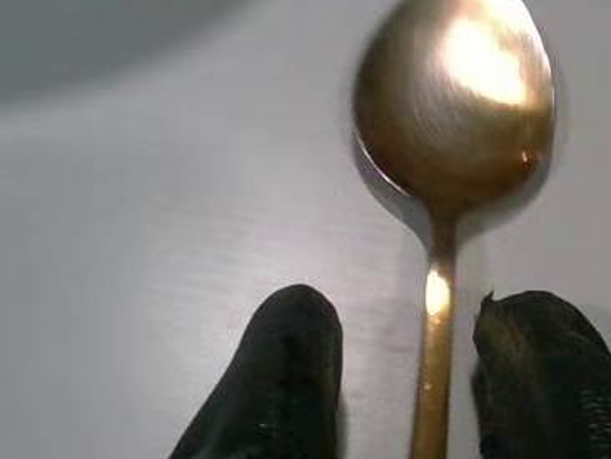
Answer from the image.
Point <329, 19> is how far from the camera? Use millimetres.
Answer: 151 mm.
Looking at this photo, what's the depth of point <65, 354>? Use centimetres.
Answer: 12.1 cm.
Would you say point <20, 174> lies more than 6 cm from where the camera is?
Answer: Yes.
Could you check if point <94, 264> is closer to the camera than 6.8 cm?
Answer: No.
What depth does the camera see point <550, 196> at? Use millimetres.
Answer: 121 mm.
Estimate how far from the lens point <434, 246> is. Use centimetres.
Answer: 11.7 cm.
